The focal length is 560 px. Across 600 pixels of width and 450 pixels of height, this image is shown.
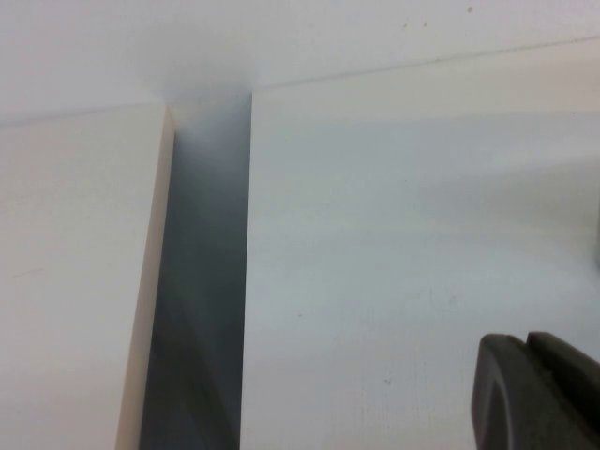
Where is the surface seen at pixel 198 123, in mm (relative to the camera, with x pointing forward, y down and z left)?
(631, -122, 109)

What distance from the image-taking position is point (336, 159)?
0.47 metres

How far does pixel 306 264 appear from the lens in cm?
37.7

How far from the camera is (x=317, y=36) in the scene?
1.869 feet

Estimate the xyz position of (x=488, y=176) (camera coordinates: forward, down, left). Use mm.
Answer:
(418, -41, -141)

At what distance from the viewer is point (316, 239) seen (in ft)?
1.30

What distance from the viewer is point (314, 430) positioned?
0.28 metres

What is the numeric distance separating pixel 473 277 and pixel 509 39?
343mm

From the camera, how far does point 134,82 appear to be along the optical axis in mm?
596

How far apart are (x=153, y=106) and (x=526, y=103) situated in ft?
1.24

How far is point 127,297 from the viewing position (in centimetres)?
39.3

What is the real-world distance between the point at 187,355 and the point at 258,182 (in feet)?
1.60

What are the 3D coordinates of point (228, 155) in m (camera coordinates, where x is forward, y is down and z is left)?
(0.657, -0.090, 0.079)

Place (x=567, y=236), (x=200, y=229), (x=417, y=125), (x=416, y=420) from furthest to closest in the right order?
(x=200, y=229) > (x=417, y=125) > (x=567, y=236) > (x=416, y=420)

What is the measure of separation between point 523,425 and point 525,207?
1.092 feet

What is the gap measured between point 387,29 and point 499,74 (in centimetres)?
11.7

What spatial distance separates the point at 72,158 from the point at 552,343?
53.6 centimetres

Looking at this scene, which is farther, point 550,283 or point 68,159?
point 68,159

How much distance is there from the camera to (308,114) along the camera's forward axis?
541 millimetres

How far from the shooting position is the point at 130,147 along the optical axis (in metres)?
0.56

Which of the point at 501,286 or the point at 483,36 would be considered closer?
the point at 501,286

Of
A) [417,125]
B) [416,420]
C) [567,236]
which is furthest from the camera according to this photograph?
[417,125]

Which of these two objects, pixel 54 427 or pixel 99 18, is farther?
pixel 99 18
